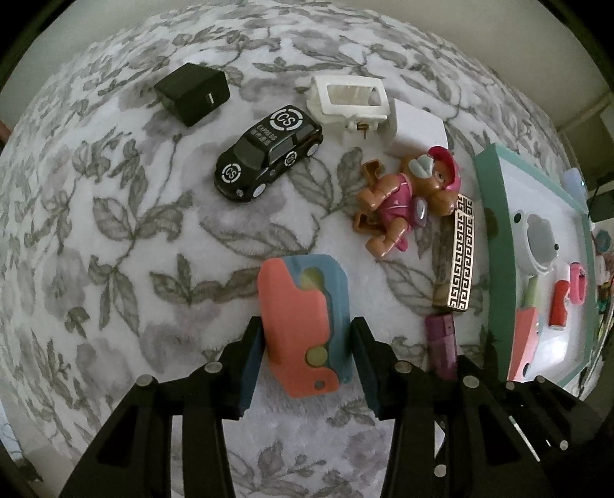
Operator: Camera distance of the spot at [479, 303]?
Robot: It's roughly 13.8 centimetres from the lens.
Operator: What is the direct line distance between the spot at [297, 274] and the spot at [321, 356]?
Robot: About 4.1 centimetres, straight-line.
Operator: What's the z-distance of the spot at [321, 356] from the camera?
Robot: It's roughly 10.4 centimetres from the lens.
Operator: Calculate the distance from the spot at [479, 303] to the spot at [280, 254].
Robot: It comes to 14.7 centimetres.
Operator: Would the spot at [280, 254] be farther from the viewpoint than the spot at [297, 274]?
Robot: Yes
Operator: I need to know which of the spot at [116, 187] and the spot at [477, 157] is farther from the camera.
Robot: The spot at [477, 157] lies farther out.
Operator: Guess how far the spot at [290, 290] is from the lens.
Robot: Looks like 10.7 centimetres.
